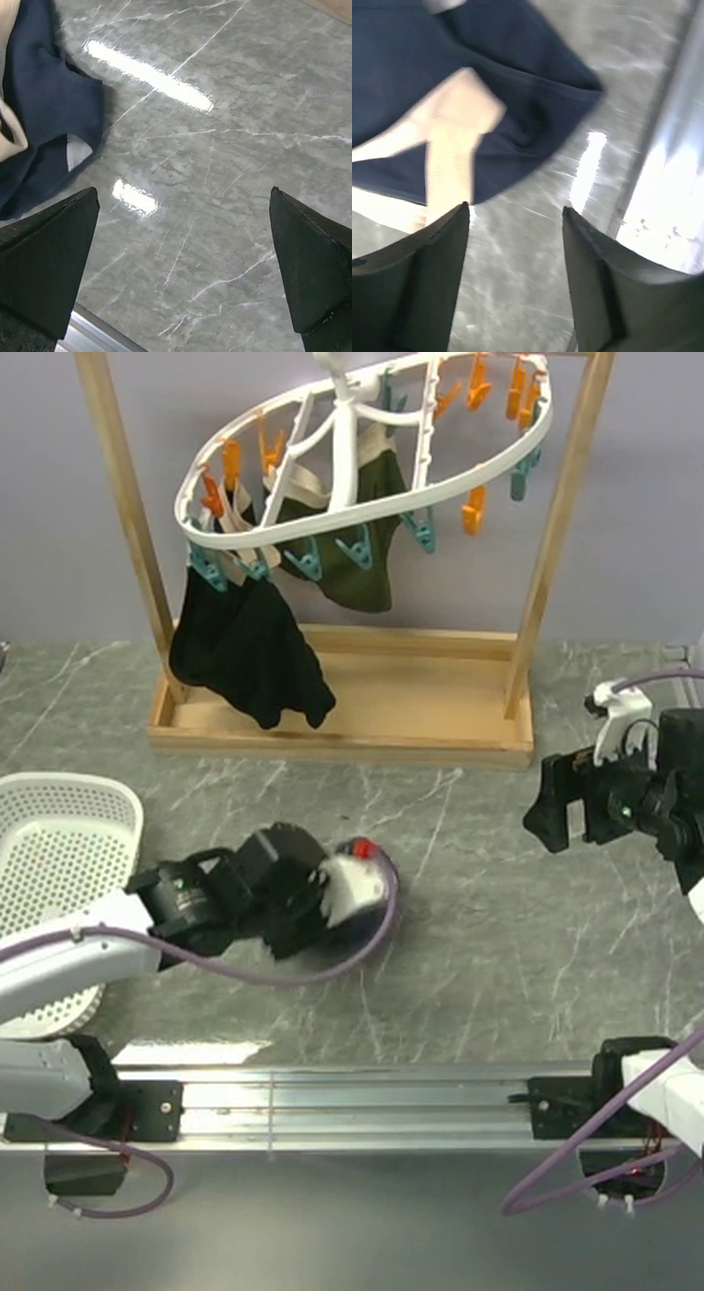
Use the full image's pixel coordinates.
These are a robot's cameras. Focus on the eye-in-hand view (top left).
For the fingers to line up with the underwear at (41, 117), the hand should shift 18.4 centimeters left.
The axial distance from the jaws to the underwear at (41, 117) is 20.5 centimeters.
